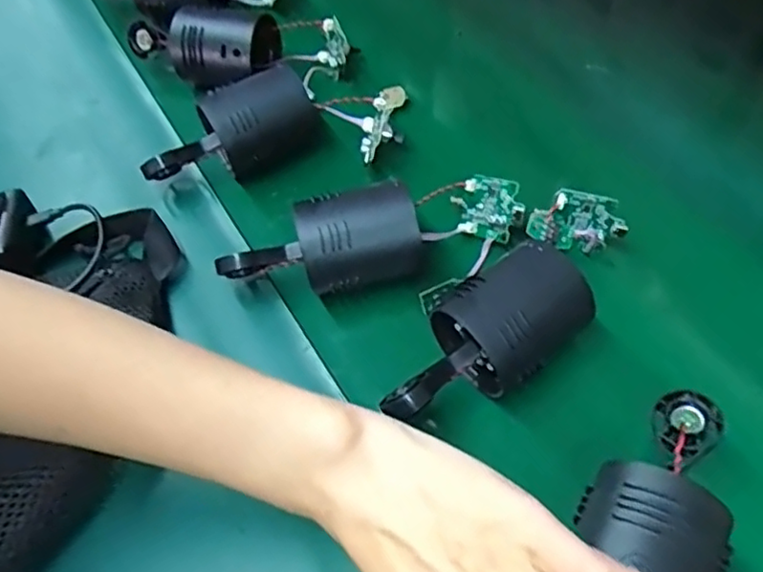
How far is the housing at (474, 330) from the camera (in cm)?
32.6
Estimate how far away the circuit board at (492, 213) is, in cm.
39.4
